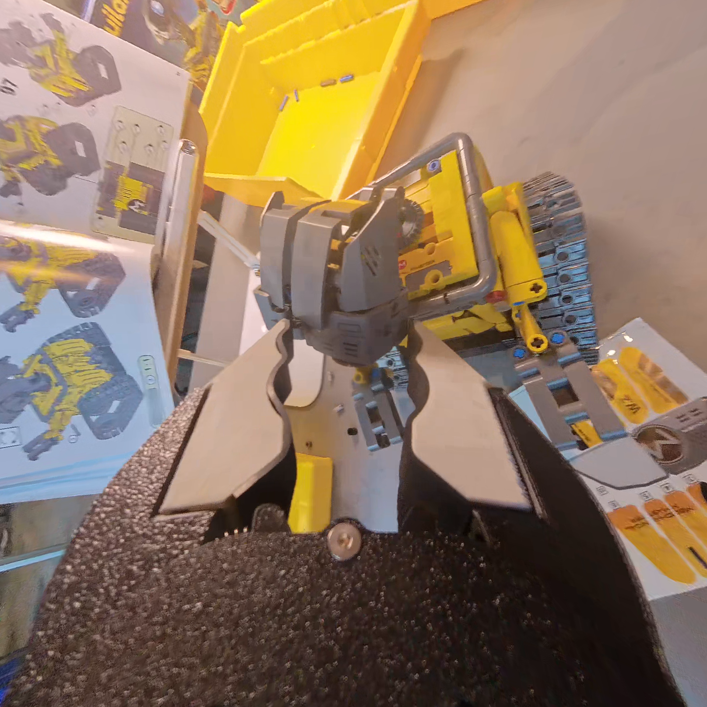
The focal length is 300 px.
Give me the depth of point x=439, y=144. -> Depth: 15.7 cm.
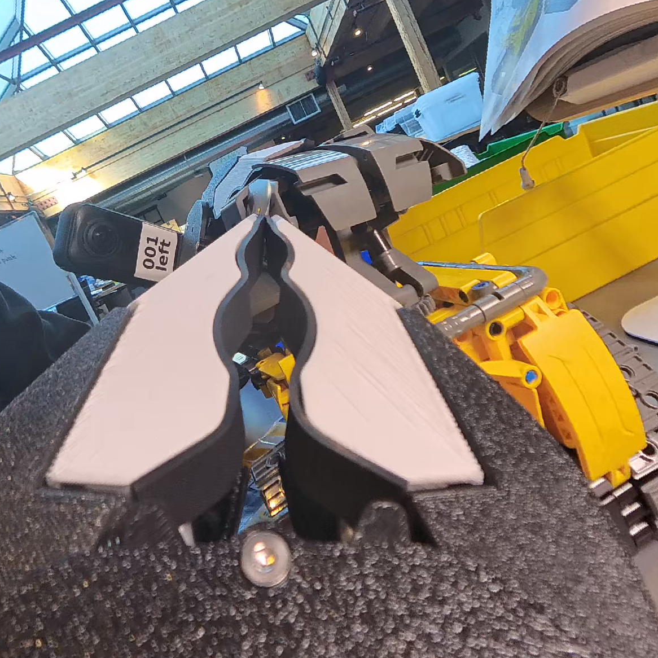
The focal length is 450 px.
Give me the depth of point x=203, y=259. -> Depth: 10.7 cm.
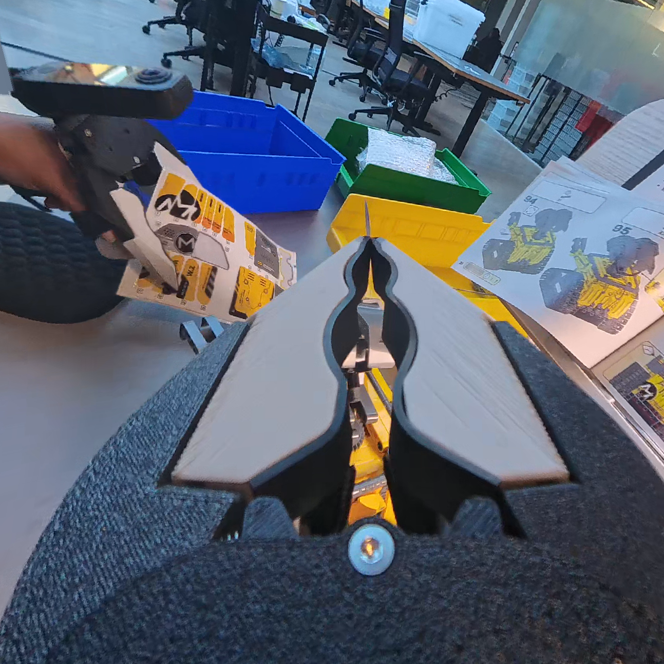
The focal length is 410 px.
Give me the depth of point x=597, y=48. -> Depth: 401.3 cm.
